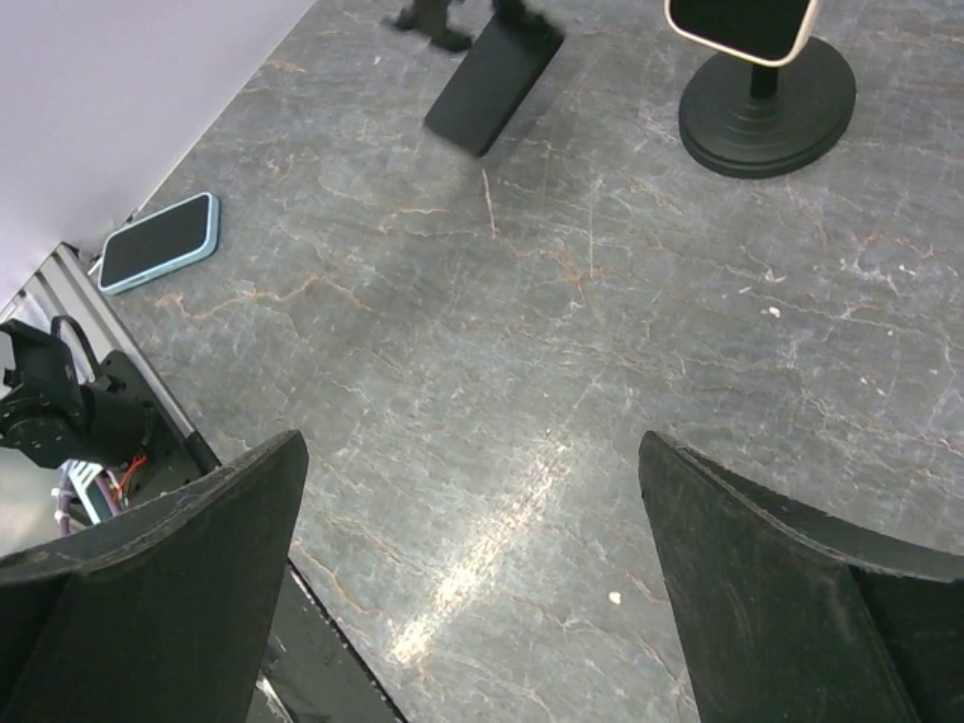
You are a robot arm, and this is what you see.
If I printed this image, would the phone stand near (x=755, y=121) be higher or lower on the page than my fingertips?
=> In the image, the phone stand near (x=755, y=121) appears higher than the fingertips.
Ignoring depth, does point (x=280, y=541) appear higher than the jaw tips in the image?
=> No.
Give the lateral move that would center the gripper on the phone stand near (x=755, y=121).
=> The left-right offset of the phone stand near (x=755, y=121) with respect to the end effector is 193 millimetres right.
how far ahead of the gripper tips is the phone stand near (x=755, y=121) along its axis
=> To be level with the phone stand near (x=755, y=121), the gripper must still advance 302 millimetres.
